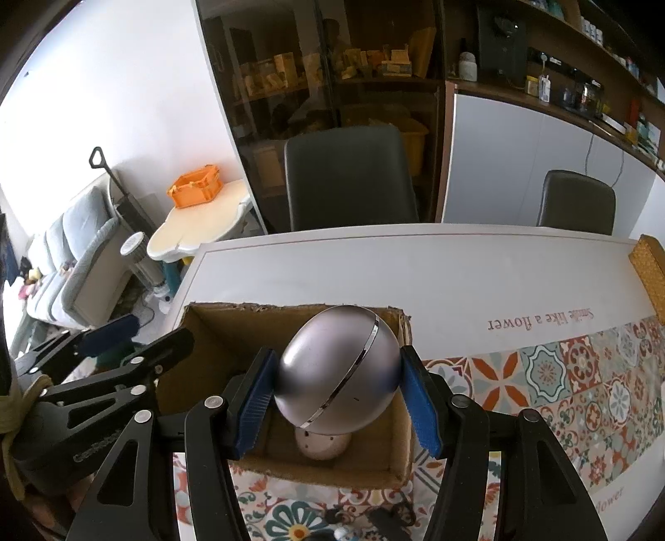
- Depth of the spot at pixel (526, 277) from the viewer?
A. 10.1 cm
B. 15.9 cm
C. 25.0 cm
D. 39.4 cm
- D. 39.4 cm
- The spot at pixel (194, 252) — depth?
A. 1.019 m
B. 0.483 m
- A. 1.019 m
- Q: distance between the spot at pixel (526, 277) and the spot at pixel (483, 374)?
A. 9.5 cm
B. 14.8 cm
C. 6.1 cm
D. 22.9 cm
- D. 22.9 cm
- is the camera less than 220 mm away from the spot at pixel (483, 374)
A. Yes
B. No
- B. No
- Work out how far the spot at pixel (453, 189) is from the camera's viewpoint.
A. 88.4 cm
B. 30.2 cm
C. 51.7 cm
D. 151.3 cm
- A. 88.4 cm
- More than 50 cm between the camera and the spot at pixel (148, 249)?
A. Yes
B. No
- A. Yes
